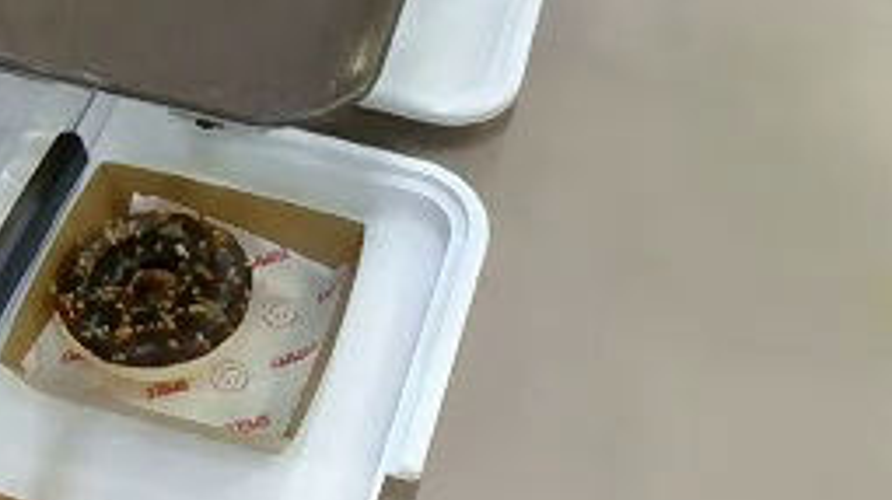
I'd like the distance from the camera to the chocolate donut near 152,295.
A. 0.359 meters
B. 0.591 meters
B

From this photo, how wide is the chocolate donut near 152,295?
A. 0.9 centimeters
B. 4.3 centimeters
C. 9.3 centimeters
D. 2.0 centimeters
C

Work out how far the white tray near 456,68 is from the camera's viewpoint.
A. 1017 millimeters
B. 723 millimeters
B

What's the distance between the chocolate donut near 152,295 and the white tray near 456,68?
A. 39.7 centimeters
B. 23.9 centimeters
B

